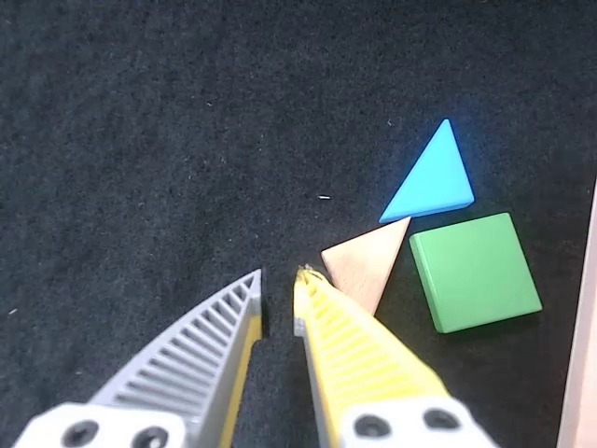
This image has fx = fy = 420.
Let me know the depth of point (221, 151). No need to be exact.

about 16 centimetres

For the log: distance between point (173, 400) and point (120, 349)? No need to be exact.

about 8 centimetres

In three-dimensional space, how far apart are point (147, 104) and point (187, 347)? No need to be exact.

about 11 centimetres

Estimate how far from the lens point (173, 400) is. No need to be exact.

about 8 centimetres

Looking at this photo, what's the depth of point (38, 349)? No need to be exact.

about 15 centimetres

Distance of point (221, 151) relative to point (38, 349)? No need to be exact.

about 9 centimetres

